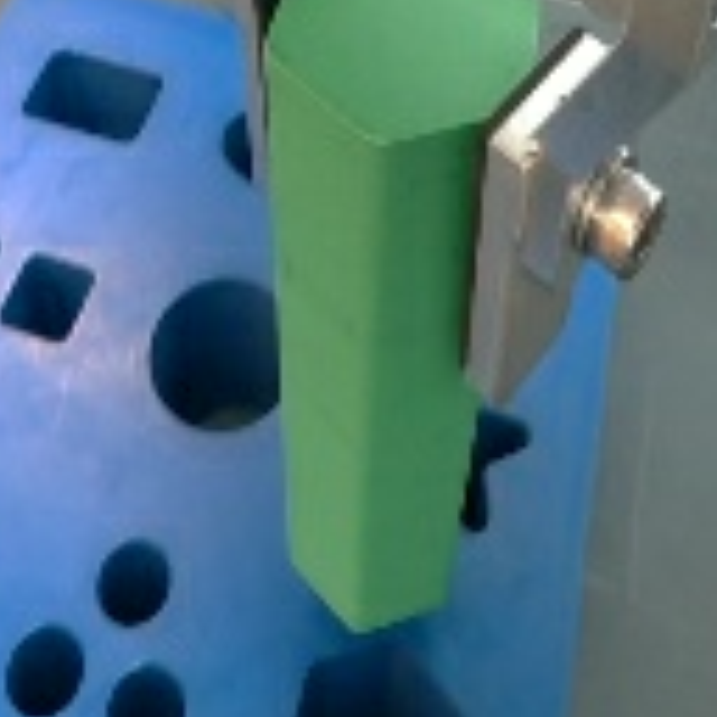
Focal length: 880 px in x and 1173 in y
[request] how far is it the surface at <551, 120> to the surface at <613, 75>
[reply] 0.9 cm
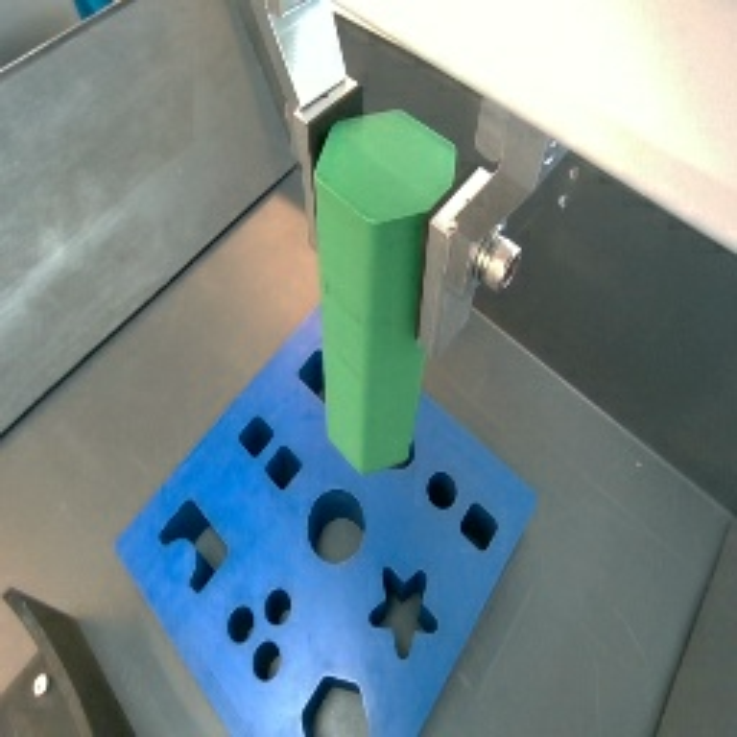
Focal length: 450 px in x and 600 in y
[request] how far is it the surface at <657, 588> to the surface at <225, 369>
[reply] 41.2 cm
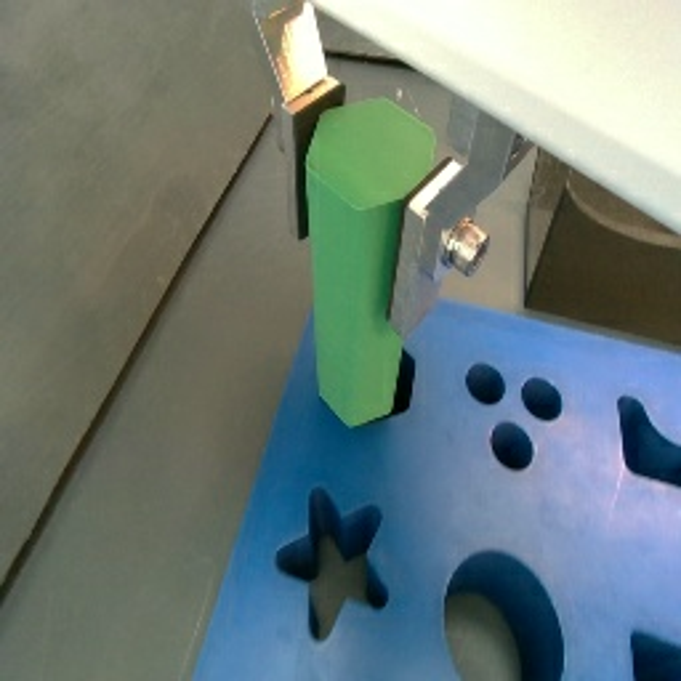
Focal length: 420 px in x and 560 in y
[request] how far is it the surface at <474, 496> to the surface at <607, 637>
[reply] 5.8 cm
